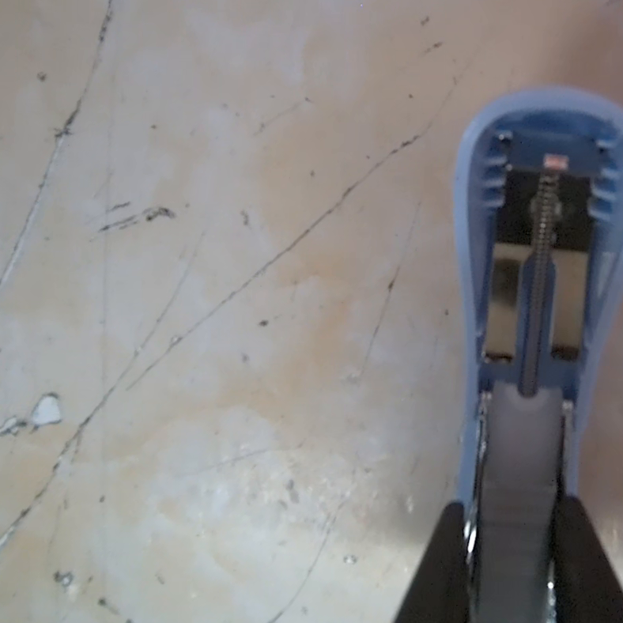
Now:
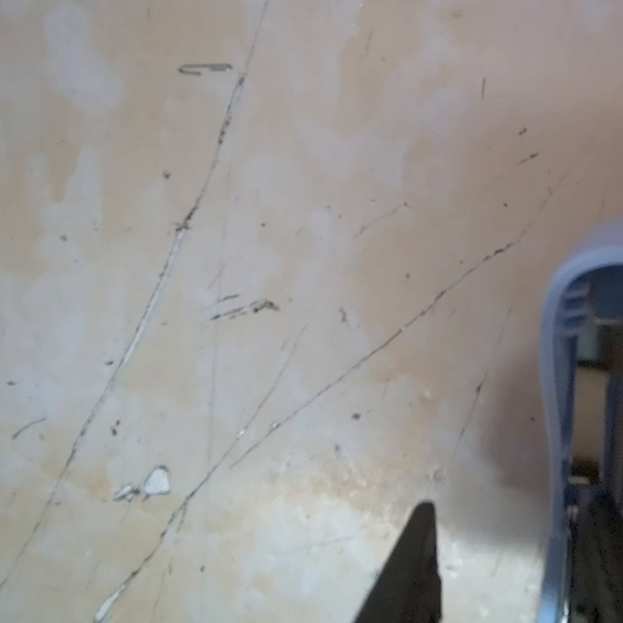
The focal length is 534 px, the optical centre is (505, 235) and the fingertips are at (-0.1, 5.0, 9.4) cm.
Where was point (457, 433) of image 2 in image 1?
[370, 333]
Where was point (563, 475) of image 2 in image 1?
[477, 355]
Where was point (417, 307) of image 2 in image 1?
[324, 205]
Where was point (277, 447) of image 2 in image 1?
[180, 362]
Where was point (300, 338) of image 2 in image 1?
[200, 245]
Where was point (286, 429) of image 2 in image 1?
[189, 343]
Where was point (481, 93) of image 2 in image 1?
out of view
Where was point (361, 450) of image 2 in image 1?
[270, 358]
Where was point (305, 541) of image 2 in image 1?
[215, 459]
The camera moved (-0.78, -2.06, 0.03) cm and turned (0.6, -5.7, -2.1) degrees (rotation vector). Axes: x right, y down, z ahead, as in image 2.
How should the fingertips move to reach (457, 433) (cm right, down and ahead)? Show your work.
Match in image 1: (370, 333)
Lens distortion: small
Without the rotation = (370, 333) rotated by (-0.6, 5.7, 2.1) degrees = (422, 333)
Disparity in y = 333 - 433 = -100 px
Pixels from centre = 333 - 235 = 98 px
Depth = (focal length * move down - pixels from centre * move ahead) / disparity = (534 * (-2.06) - 98 * 0.03) / (-100) = (-1100.04 - 2.94) / (-100) = -1102.98 / (-100) = 11.0 cm
Right of the camera: about -1.0 cm
Down from the camera: about 3.8 cm
From the fingertips = (right, down, depth) - fingertips = (-1.0, 3.8, 11.0) - (-0.1, 5.0, 9.4) = (-0.9, -1.2, 1.6) cm
Between the fingers? no
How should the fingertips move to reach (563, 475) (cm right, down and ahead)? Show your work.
Match in image 1: (477, 355)
Lens distortion: small
Without the rotation = (477, 355) rotated by (-0.6, 5.7, 2.1) degrees = (526, 361)
Disparity in y = 361 - 475 = -114 px
Pixels from centre = 361 - 235 = 126 px
Depth = (focal length * move down - pixels from centre * move ahead) / disparity = (534 * (-2.06) - 126 * 0.03) / (-114) = (-1100.04 - 3.78) / (-114) = -1103.82 / (-114) = 9.7 cm
Right of the camera: about 1.0 cm
Down from the camera: about 4.1 cm
From the fingertips = (right, down, depth) - fingertips = (1.0, 4.1, 9.7) - (-0.1, 5.0, 9.4) = (1.1, -0.9, 0.3) cm
Between the fingers? maybe
